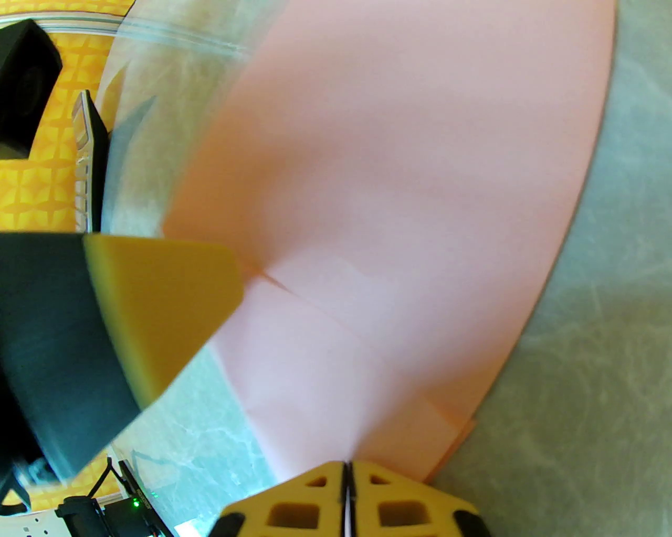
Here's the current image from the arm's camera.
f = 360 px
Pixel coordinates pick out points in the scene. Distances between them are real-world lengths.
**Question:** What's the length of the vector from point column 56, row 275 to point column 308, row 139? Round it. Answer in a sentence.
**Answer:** Taking depth into account, point column 56, row 275 and point column 308, row 139 are 0.07 m apart.

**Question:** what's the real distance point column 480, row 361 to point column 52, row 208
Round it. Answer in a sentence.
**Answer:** Measured in 3D, the distance from point column 480, row 361 to point column 52, row 208 is 0.67 m.

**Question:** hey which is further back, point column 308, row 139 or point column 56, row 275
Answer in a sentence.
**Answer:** Between point column 308, row 139 and point column 56, row 275, the object deeper in the scene is point column 308, row 139.

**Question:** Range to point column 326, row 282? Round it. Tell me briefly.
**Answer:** The depth at point column 326, row 282 is 0.09 m.

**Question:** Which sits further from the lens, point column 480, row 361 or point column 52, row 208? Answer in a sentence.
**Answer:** Depth comparison of point column 52, row 208 and point column 480, row 361: the farther is point column 52, row 208.

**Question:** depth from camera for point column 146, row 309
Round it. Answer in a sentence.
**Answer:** In this image, the depth of point column 146, row 309 is roughly 0.06 m.

